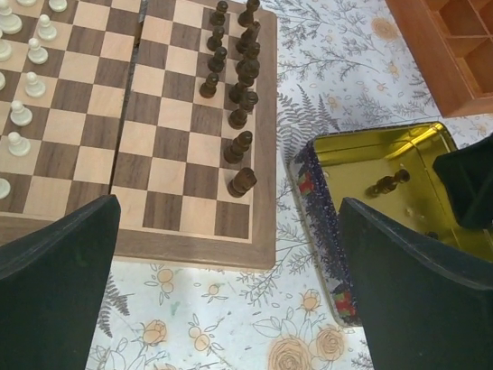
[request] Estimate depth: the dark pawn at pixel (252,4).
[A] 9.2 in
[B] 15.7 in
[C] 46.4 in
[D] 27.0 in
[reply] [B]
[request] How far across, left or right, is the dark brown turned wooden chessmen at pixel (244,180) from the jaws?
[reply] right 0.3 in
[request] The dark pawn at pixel (252,4) right of the gripper?
[A] No
[B] Yes
[reply] [B]
[request] How far must I push the gripper forward so the fingertips line up with the dark brown turned wooden chessmen at pixel (244,180)?
[A] 16.5 in
[B] 8.4 in
[C] 4.2 in
[reply] [C]
